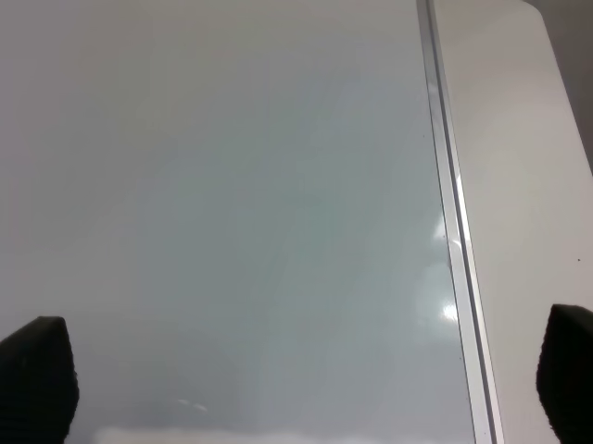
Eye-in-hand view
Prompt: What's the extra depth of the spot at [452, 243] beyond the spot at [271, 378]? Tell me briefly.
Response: 7.6 centimetres, approximately.

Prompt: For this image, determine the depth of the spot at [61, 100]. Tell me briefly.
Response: Looks like 48.7 centimetres.

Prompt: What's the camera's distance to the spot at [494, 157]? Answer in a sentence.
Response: It's about 50.7 centimetres away.

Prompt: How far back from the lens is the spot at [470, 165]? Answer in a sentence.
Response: The depth is 50.0 centimetres.

